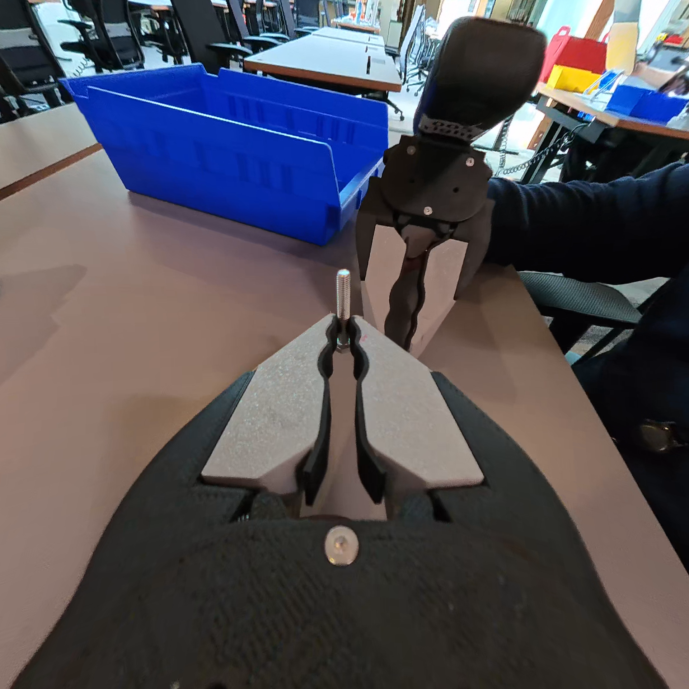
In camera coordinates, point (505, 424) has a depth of 8.0 inches.
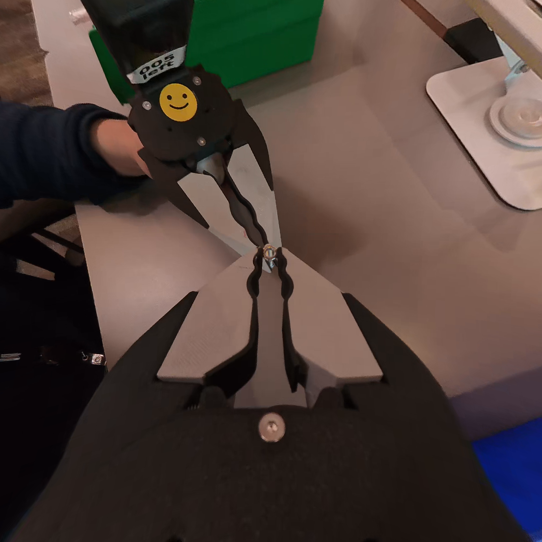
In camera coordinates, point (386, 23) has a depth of 14.2 inches.
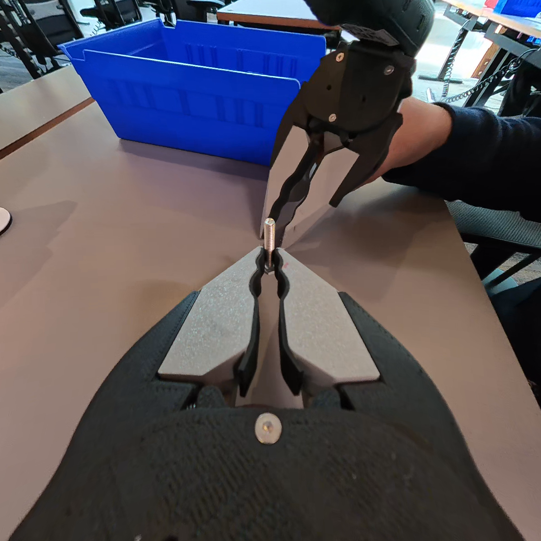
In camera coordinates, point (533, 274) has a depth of 47.9 inches.
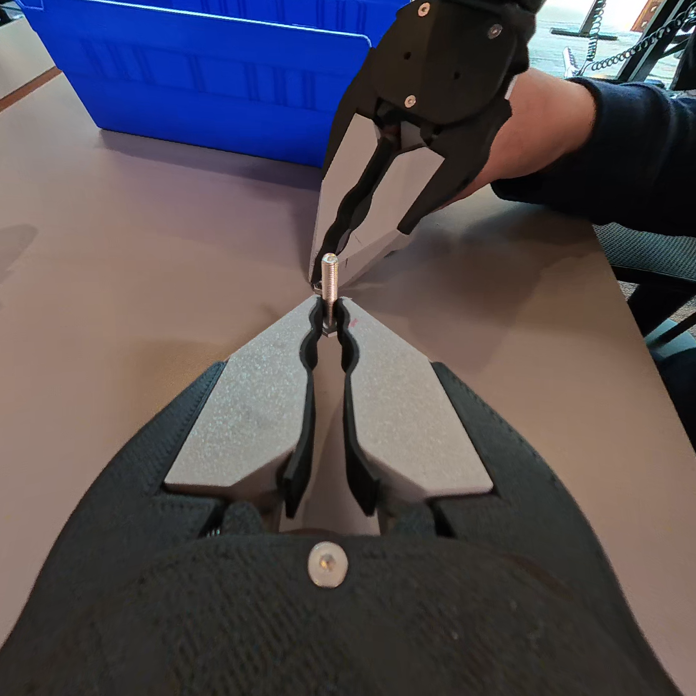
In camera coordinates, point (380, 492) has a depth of 2.9 inches.
